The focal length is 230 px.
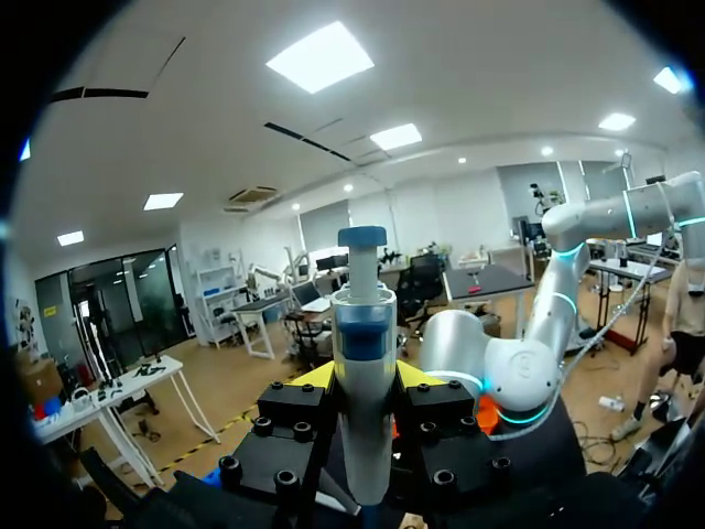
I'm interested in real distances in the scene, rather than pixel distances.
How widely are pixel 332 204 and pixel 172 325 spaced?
5.179 m

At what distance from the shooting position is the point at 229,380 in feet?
7.794

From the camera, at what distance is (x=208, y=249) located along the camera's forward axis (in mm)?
4036

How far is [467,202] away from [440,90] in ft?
11.088

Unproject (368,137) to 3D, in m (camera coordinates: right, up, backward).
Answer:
(0.064, 1.764, -2.618)

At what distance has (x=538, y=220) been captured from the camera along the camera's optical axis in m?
4.069

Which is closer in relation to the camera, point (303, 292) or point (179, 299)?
point (303, 292)

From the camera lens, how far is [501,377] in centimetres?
23.2

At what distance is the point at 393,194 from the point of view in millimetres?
5233

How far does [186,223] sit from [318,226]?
3.537m

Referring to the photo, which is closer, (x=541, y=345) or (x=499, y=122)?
(x=541, y=345)

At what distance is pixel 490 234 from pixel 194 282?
6.249 m

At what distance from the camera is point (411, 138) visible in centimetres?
270.5

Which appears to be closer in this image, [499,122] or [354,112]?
[354,112]

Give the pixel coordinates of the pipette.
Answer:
(364, 320)

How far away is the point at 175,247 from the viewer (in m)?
3.862

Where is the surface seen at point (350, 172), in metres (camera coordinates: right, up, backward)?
(-0.219, 1.790, -3.796)

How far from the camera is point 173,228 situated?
3693mm
